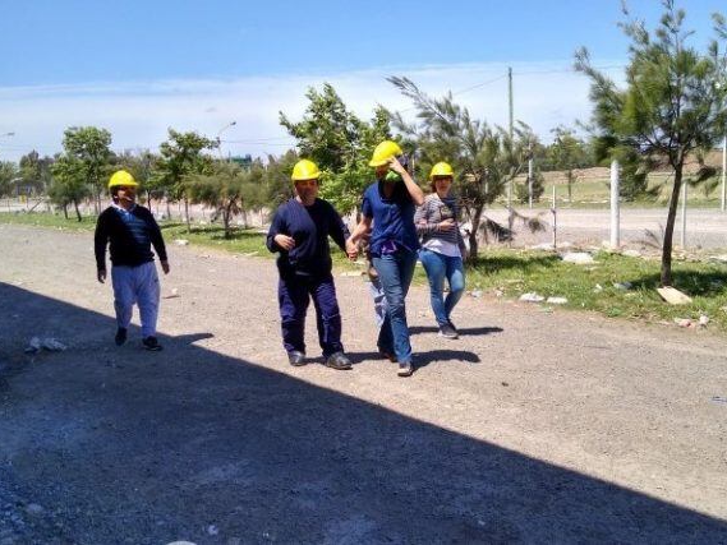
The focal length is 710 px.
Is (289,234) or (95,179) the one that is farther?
(95,179)

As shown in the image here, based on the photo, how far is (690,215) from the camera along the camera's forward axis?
22765 mm

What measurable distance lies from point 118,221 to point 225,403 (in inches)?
105

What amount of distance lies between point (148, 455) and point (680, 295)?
7.10 m

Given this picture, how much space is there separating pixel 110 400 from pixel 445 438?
2722 millimetres

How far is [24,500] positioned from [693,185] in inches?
357

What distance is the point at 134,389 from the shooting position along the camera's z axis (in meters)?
5.93

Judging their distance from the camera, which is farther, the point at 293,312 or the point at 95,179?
the point at 95,179

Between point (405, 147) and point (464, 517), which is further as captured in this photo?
point (405, 147)

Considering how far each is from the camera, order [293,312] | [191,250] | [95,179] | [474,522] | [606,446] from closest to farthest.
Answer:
[474,522] < [606,446] < [293,312] < [191,250] < [95,179]

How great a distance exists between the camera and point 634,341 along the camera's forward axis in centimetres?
742

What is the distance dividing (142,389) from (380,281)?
2182 millimetres

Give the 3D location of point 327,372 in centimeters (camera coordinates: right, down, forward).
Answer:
(-31, 88, 629)

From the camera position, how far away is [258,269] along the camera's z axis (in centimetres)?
1419

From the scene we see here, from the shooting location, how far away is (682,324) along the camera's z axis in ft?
26.5

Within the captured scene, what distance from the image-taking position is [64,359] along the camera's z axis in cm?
705

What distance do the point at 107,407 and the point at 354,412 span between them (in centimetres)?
190

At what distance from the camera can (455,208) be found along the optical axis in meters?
7.54

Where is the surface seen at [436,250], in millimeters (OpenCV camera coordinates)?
(753, -225, 7347)

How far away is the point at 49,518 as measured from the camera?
369cm

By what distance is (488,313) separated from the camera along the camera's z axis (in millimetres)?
9058

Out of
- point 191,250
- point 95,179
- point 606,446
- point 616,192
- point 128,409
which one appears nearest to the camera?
point 606,446

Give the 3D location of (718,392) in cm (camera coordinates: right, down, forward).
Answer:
(282, 95, 559)
